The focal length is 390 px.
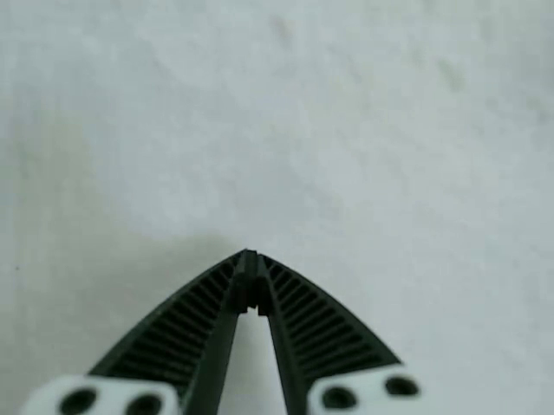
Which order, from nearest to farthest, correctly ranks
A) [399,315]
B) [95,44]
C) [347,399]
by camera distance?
[347,399]
[399,315]
[95,44]

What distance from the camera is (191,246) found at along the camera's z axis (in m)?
0.144

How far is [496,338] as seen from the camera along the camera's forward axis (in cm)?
13.0

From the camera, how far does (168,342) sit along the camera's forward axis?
89 millimetres

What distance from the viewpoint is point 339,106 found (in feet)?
0.477

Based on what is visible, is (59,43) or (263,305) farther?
(59,43)

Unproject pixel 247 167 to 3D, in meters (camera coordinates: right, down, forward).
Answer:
(-0.011, -0.015, 0.146)

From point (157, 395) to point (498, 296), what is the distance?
0.113 metres

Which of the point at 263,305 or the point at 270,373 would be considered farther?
the point at 270,373

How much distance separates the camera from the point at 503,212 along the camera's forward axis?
0.443ft

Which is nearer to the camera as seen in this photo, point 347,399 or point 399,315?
point 347,399

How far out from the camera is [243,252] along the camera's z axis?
12.8cm

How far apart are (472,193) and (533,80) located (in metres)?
0.047

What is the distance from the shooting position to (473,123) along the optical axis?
140 millimetres

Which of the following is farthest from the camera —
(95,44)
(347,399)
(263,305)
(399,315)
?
(95,44)

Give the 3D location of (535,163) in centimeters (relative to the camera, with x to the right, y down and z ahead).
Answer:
(8.9, -1.5, 13.6)

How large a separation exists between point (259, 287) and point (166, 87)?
0.288ft

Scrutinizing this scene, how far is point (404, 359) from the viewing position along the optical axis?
13.2 centimetres

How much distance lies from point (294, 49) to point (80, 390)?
12.9 centimetres

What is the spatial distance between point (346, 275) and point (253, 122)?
66 millimetres

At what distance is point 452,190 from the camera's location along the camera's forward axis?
0.138m

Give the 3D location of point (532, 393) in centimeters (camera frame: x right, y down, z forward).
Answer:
(8.3, 6.0, 12.7)

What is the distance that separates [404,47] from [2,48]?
0.163 meters
